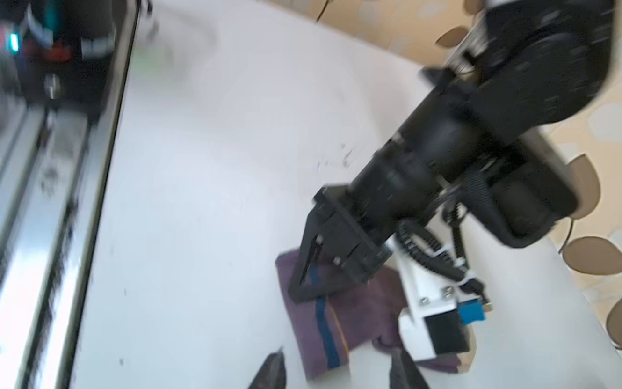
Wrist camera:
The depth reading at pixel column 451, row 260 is 227 millimeters.
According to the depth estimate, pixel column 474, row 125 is 199 millimeters from the camera.
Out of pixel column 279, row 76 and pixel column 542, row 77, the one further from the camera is pixel column 279, row 76.
